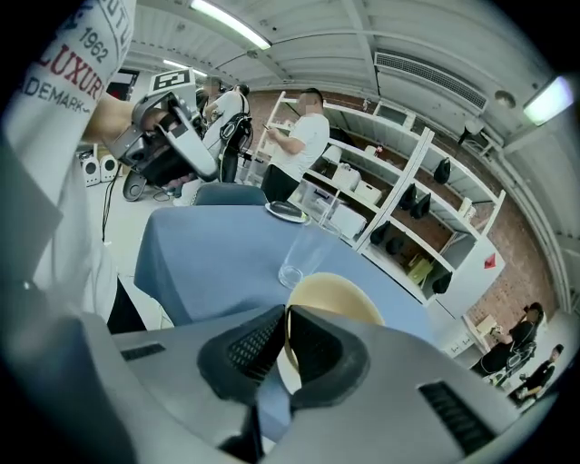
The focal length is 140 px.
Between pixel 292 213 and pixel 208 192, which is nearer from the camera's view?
pixel 208 192

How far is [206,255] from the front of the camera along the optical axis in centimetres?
21.4

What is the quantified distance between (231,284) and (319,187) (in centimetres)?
141.6

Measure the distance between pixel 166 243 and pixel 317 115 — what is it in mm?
1148

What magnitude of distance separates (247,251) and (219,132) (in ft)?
4.62

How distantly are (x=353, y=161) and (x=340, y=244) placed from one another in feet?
5.02

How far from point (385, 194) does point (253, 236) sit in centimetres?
189.9

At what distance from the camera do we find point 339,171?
4.475 ft

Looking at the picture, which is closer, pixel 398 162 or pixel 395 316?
pixel 395 316

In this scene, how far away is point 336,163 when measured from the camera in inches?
55.73

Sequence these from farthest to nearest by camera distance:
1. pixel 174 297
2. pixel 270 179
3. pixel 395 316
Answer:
pixel 270 179 > pixel 395 316 > pixel 174 297

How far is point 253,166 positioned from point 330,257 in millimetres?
2030

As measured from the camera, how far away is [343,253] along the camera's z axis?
481mm

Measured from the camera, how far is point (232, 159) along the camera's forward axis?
1292mm

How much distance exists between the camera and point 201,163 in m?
0.14

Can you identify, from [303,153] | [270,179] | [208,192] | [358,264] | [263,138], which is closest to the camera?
[208,192]

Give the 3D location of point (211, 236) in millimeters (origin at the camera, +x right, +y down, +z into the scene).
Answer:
(-160, 9, 258)

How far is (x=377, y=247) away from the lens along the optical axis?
59.93 inches

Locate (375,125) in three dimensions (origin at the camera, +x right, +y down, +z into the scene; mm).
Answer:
(913, -1146, 1119)

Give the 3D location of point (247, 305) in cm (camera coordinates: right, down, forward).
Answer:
(-6.1, 10.5, 17.7)

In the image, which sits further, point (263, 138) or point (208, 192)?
point (263, 138)

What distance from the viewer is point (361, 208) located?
5.662ft

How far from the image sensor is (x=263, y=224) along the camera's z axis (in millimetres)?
397
